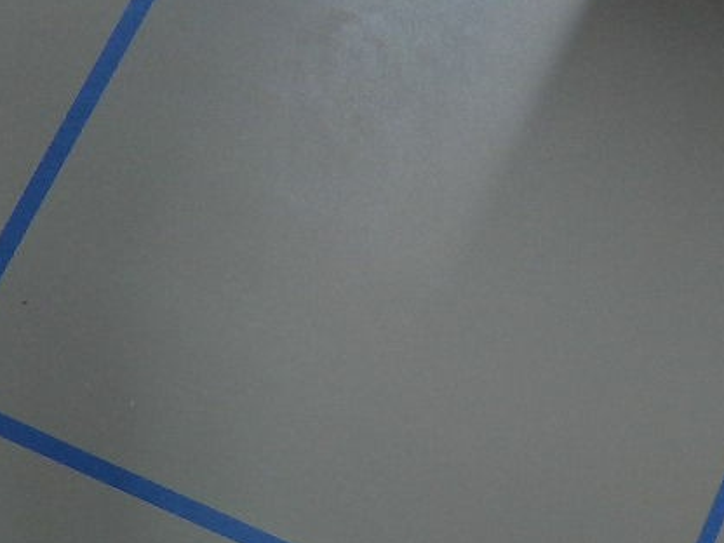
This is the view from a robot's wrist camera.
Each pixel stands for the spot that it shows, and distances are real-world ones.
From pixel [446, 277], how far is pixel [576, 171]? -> It's about 0.094 metres.
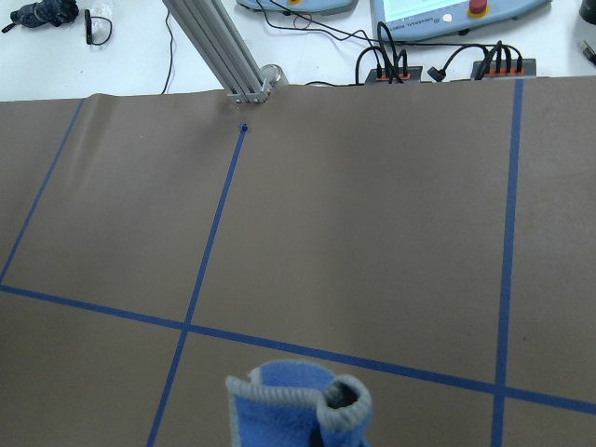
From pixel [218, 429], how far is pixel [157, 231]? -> It's about 0.311 metres.
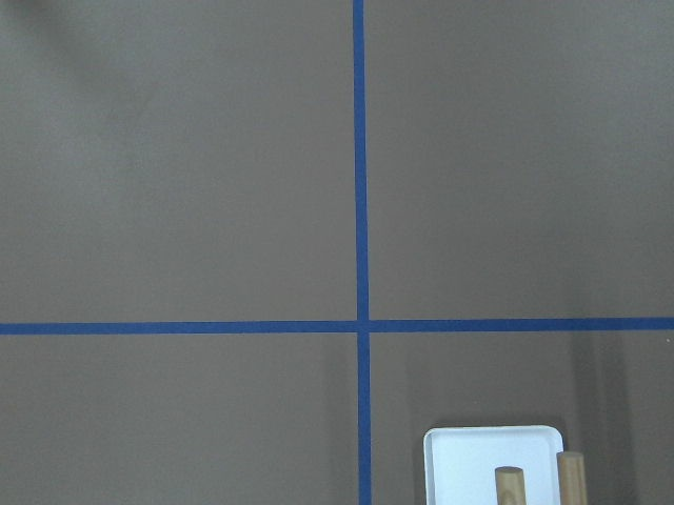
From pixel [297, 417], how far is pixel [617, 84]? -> It's about 0.397 metres.
